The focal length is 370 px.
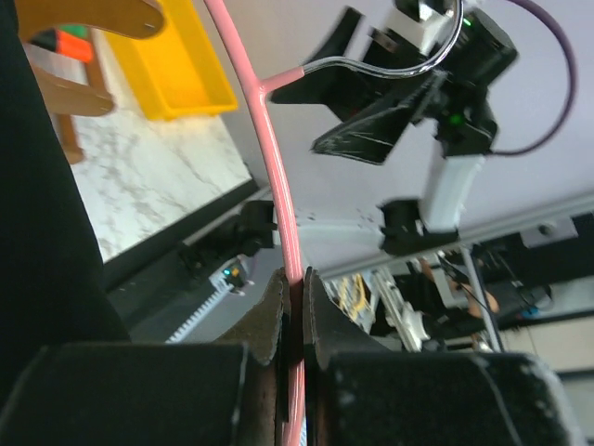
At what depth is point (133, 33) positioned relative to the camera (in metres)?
0.31

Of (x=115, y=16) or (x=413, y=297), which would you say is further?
(x=413, y=297)

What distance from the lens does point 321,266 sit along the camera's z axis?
100.4cm

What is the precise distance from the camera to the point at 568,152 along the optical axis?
2.392 feet

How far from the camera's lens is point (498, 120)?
2.445 ft

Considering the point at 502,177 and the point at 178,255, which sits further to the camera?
the point at 502,177

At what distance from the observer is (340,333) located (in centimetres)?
7.8

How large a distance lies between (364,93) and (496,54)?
136mm

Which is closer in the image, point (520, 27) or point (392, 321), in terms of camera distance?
point (520, 27)

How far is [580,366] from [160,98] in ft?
15.55

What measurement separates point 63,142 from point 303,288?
52.0 centimetres

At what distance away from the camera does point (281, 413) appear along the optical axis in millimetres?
62

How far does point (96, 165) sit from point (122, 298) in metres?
0.21

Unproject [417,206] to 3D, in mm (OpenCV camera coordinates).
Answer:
(204, -31, 644)

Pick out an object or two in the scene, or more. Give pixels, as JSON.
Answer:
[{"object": "pink hanger", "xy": [270, 167]}]

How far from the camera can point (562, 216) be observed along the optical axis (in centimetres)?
76.9

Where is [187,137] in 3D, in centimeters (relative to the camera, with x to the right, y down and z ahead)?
(-24.0, -18.1, 75.1)

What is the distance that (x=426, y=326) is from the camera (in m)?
1.47
